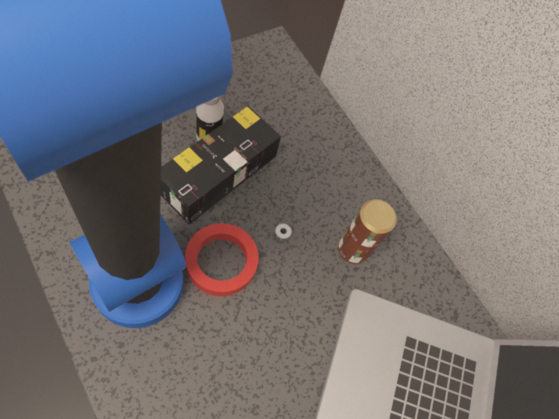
depth from camera for the can @ <367, 231>
A) 22.3 cm
B) 48.0 cm
C) 70.5 cm
D) 32.7 cm
C
depth from camera for the gear @ <284, 236>
A) 9.9 cm
B) 79.3 cm
C) 39.7 cm
D) 19.8 cm
B
depth from camera for pixel <306, 119>
A) 297.9 cm
B) 166.2 cm
C) 92.7 cm
C
depth from camera for pixel <359, 319>
A) 76.2 cm
B) 124.3 cm
A
